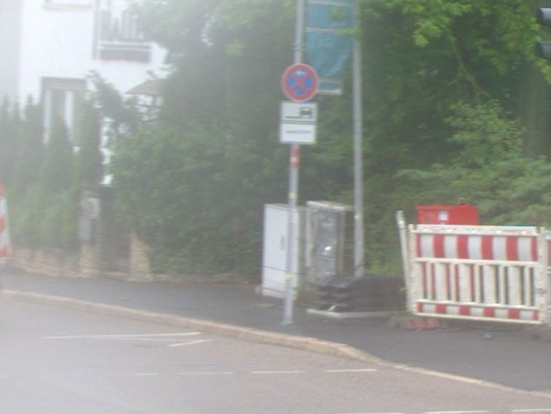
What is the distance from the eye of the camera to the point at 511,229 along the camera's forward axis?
25.9 m

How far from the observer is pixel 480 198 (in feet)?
90.7

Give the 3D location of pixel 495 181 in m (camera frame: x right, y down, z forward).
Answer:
(2.43, -0.27, 27.66)

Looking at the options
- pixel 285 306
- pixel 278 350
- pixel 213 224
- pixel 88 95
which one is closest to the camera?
pixel 278 350

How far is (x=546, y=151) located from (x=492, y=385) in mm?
9556

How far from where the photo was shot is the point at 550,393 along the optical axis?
802 inches

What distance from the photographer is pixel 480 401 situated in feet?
65.2

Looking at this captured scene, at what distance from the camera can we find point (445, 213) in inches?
1087

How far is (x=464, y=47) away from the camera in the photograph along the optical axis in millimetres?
30376

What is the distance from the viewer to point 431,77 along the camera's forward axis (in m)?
29.6

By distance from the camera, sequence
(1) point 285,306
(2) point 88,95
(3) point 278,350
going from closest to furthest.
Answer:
(3) point 278,350
(1) point 285,306
(2) point 88,95

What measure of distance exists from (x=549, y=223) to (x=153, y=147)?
11.1 m

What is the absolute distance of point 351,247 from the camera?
31.3m

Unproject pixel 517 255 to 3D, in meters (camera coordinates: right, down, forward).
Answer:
(2.51, 0.50, 25.88)

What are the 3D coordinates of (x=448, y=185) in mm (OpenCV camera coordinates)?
(2091, -262, 30250)

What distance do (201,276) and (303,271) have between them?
4393mm

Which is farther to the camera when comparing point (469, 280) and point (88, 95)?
point (88, 95)

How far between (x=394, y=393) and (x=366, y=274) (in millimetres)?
10458

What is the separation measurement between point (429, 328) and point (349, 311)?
99.0 inches

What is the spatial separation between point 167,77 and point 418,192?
1360 centimetres

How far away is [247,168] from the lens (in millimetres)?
36058

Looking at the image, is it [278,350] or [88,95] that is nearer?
[278,350]
